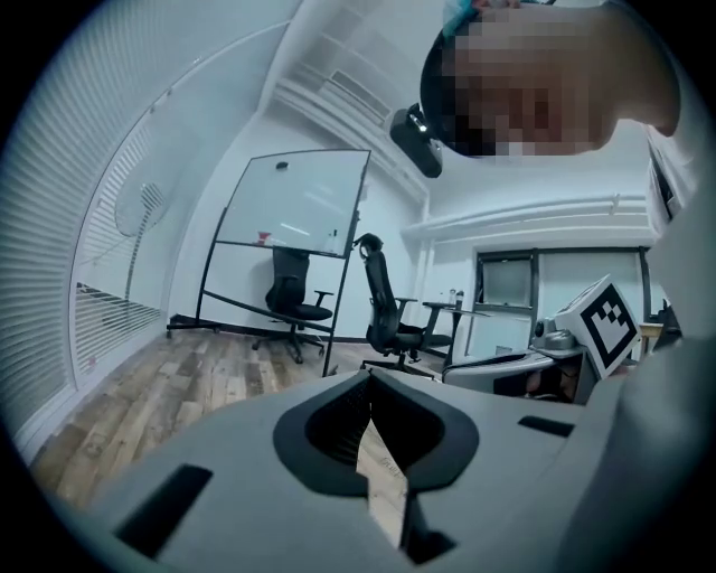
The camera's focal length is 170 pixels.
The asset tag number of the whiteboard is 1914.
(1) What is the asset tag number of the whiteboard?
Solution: 1914
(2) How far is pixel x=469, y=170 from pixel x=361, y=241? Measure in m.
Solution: 2.74
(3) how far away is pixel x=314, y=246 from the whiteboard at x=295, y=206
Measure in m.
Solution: 0.37
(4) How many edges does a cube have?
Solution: Twelve edges
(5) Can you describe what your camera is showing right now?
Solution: I see a bright office-like room with a wood-look floor, a whiteboard on a stand, black office chairs, blinds on the left, and a person with a blurred face leaning in at the upper right, with my gripper in the foreground.
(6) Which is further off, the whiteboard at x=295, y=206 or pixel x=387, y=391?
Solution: whiteboard at x=295, y=206
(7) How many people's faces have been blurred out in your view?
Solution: One face has been blurred out.
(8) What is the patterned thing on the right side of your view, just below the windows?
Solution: It is a white block with a black-and-white square marker on it.
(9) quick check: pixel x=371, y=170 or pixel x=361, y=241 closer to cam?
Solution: pixel x=361, y=241
